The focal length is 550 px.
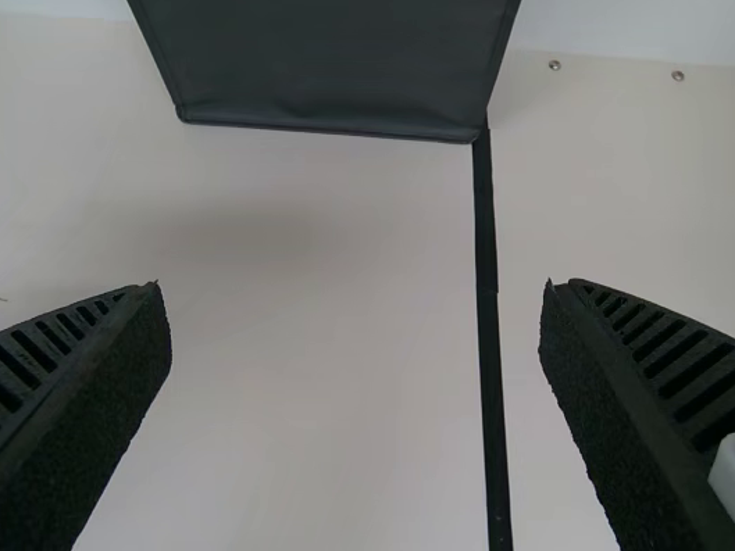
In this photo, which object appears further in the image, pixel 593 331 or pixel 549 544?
pixel 549 544

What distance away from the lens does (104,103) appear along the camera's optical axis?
54.3cm

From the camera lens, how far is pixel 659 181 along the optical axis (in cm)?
52.3

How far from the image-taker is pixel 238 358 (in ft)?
1.46

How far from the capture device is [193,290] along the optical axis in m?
0.47

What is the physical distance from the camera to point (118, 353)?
0.10 meters

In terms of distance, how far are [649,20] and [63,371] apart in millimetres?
639

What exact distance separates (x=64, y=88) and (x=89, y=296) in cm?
23.3

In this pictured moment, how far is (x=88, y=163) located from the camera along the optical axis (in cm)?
51.5

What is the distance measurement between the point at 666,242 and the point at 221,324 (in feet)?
1.34

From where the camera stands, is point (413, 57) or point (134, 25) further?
point (134, 25)

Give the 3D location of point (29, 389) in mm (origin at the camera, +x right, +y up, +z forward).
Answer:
(-49, -17, 82)

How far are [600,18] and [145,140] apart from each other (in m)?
0.48

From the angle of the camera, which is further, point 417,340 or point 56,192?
point 56,192

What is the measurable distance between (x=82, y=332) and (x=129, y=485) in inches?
14.07

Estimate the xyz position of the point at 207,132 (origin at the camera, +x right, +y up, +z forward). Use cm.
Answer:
(-15.4, 13.9, 53.2)

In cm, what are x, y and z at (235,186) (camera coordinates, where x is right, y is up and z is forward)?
(-12.1, 8.2, 50.8)

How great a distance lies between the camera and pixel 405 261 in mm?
481

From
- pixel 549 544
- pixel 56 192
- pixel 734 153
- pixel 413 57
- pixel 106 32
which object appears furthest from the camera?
pixel 106 32

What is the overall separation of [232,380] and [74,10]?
443 millimetres

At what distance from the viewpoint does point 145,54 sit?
0.57m

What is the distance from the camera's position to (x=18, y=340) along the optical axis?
0.303 feet

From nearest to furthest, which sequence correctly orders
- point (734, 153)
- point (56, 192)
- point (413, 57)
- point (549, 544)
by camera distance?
point (549, 544)
point (413, 57)
point (56, 192)
point (734, 153)
